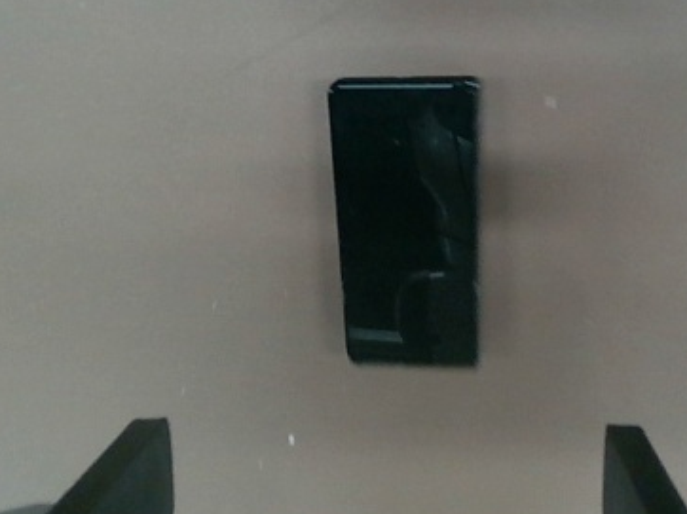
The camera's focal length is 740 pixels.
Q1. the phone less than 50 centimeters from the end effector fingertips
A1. Yes

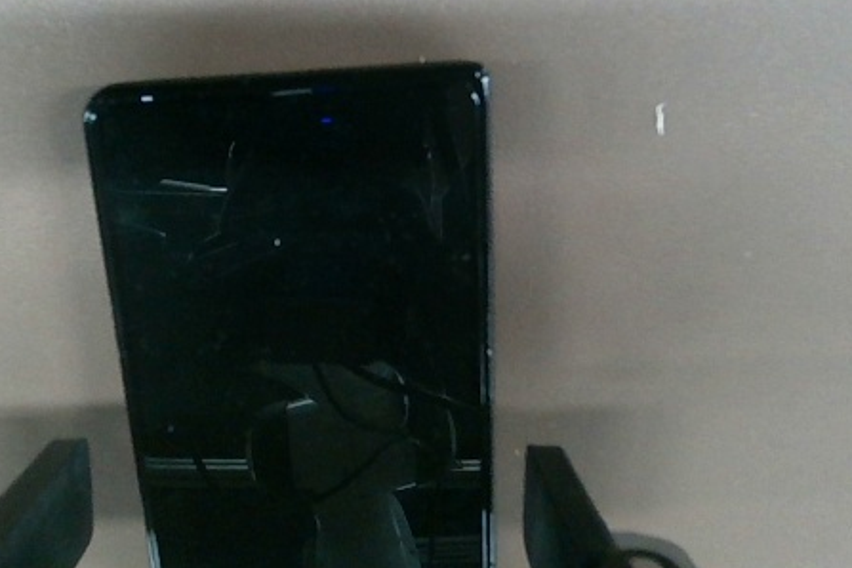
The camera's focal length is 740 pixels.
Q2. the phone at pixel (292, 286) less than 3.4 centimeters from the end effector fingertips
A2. No

